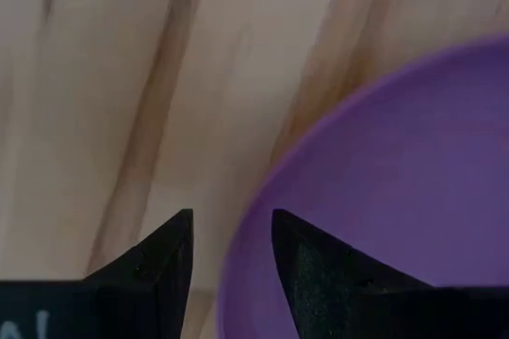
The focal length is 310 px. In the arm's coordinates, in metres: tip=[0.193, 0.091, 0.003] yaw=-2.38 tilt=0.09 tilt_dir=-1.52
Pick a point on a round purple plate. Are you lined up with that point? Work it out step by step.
Round purple plate: at (391, 177)
Spot straight below the gripper: (234, 212)
Error right in the picture: about 0.063 m
Error up in the picture: about 0.014 m
Picture right, in the arm's axes = (cos(yaw), sin(yaw)) = (cos(-2.38), sin(-2.38)) = (-0.724, -0.690)
Picture up, in the arm's axes = (-sin(yaw), cos(yaw)) = (0.690, -0.724)
Move = error right * picture right + error up * picture up = 0.063 * (-0.724, -0.690) + 0.014 * (0.690, -0.724) = (-0.036, -0.054) m
New position = tip + move = (0.193, 0.091) + (-0.036, -0.054) = (0.157, 0.037) m
Length of the move = sqrt((-0.036)^2 + (-0.054)^2) = 0.065 m
Lined up (within 0.02 m)? 0.065 >= 0.02, so no
